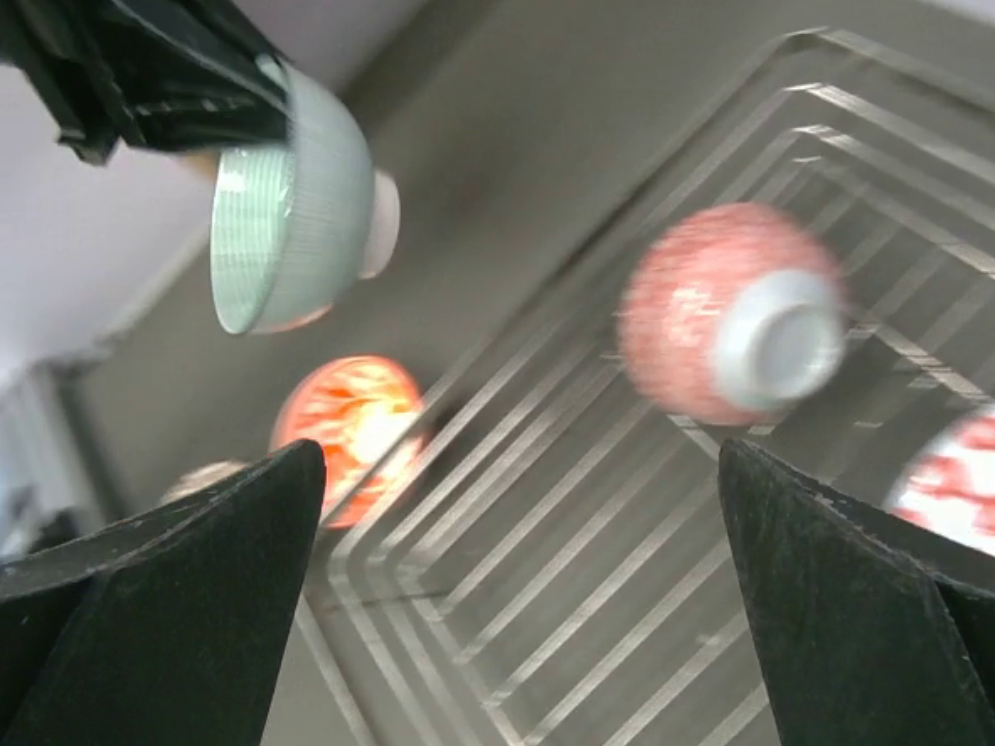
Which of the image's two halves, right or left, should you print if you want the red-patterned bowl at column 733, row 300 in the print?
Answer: right
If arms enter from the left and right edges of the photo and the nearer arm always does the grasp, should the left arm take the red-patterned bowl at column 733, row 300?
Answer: no
